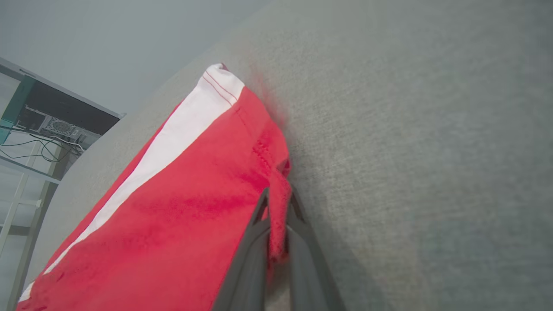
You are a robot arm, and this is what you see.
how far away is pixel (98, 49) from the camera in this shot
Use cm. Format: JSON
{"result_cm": 52.7}

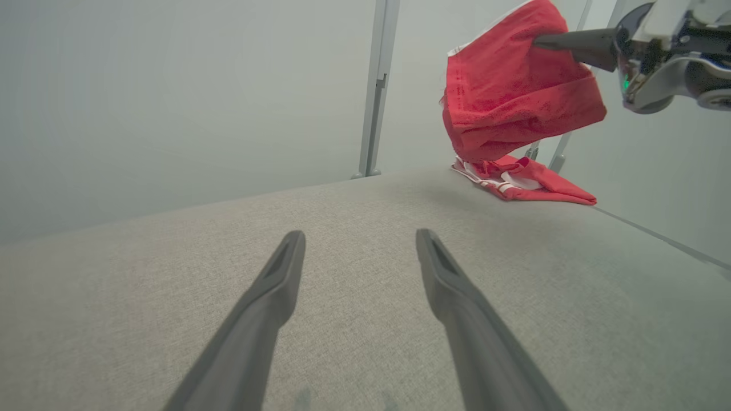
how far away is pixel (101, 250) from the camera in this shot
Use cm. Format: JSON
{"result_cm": 23.8}

